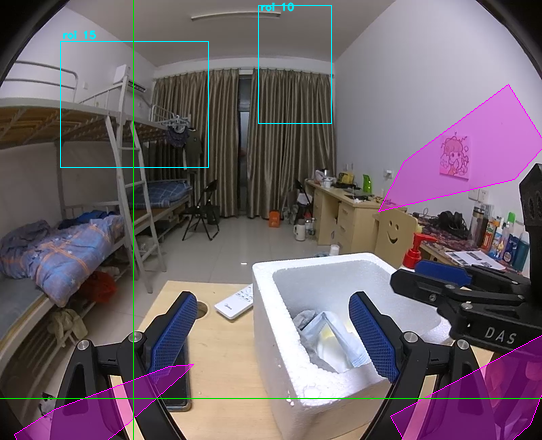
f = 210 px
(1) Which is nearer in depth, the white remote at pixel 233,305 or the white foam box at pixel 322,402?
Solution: The white foam box
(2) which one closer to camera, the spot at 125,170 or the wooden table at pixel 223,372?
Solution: The wooden table at pixel 223,372
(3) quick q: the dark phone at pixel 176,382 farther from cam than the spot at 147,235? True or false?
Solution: False
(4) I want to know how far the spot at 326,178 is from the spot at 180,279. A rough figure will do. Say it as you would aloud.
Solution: Two hundred fourteen centimetres
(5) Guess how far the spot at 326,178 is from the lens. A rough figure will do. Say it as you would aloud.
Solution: Two hundred sixty-three centimetres
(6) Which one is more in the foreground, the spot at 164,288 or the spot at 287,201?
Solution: The spot at 164,288
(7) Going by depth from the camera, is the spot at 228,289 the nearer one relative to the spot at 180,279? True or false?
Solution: True
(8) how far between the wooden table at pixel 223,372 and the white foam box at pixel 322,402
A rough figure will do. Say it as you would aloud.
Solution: Twenty-two centimetres
